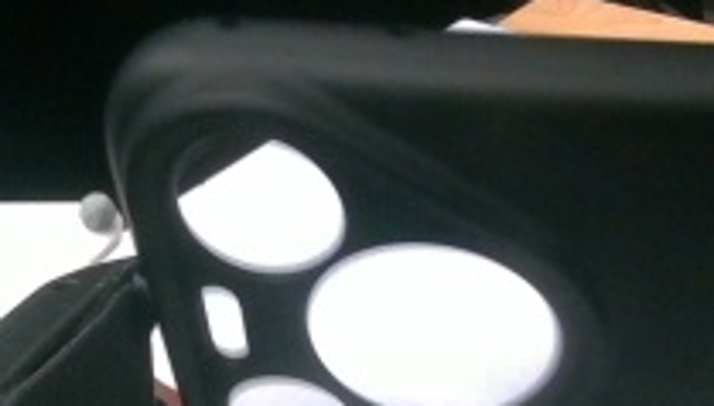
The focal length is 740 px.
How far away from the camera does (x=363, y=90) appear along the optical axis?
2.67 inches

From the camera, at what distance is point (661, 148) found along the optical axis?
6.7 centimetres

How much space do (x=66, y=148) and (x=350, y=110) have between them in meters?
1.028

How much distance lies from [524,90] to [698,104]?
15 mm

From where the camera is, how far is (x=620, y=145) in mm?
67

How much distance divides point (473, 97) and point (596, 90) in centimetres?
1.1

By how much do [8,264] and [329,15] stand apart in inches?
46.64

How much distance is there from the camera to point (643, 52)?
0.222 ft

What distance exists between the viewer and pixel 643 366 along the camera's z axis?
0.080 m

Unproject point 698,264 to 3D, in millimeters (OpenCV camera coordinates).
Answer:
(34, 6, 73)

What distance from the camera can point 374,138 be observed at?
0.226ft

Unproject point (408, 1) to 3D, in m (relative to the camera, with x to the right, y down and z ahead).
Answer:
(0.096, -0.368, 1.392)

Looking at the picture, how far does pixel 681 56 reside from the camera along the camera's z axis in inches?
2.65

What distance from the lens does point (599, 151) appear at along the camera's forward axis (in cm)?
6.8

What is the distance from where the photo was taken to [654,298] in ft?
0.247

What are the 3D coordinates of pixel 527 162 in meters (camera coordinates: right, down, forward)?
(0.016, -0.004, 0.069)

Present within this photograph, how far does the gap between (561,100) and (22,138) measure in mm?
1014
